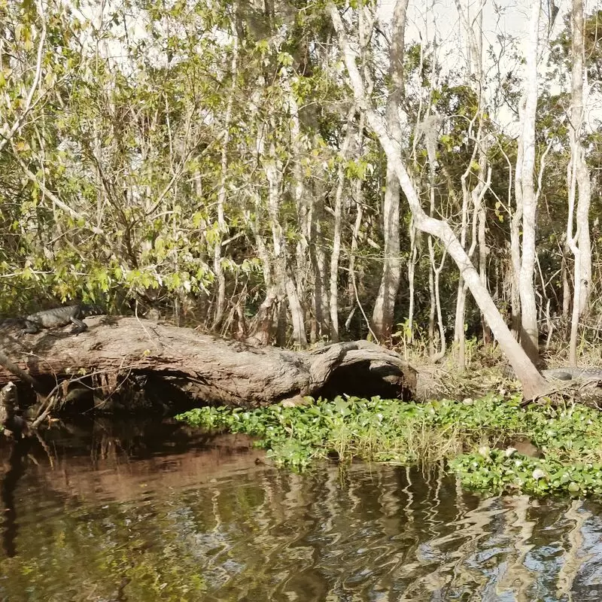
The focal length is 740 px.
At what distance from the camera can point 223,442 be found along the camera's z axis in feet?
32.3

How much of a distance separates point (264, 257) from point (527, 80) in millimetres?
5411

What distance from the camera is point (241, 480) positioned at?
7637 millimetres

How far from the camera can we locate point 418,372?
12.6 metres

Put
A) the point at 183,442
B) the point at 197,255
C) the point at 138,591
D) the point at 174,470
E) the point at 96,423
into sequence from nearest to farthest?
the point at 138,591 < the point at 174,470 < the point at 183,442 < the point at 96,423 < the point at 197,255

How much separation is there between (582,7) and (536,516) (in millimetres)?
11587

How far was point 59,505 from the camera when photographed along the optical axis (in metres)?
6.83

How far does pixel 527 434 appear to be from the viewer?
946cm

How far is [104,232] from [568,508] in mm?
7983

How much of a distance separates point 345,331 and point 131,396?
5.71m

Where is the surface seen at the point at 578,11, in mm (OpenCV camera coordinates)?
(5351, -5583, 14250)

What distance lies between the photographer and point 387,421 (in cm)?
955

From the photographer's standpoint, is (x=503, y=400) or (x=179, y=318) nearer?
(x=503, y=400)

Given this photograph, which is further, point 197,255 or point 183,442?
point 197,255

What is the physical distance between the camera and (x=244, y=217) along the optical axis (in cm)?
1257

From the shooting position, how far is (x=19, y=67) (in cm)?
1024

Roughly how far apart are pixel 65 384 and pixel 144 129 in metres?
4.99

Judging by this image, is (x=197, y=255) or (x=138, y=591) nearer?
(x=138, y=591)

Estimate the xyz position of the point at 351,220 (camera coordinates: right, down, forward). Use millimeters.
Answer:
(1212, -1942, 17891)

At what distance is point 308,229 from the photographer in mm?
14578

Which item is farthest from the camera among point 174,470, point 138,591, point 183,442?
point 183,442

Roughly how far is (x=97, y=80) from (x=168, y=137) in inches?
114

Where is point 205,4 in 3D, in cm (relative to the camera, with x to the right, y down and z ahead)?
(-160, -498, 1240)
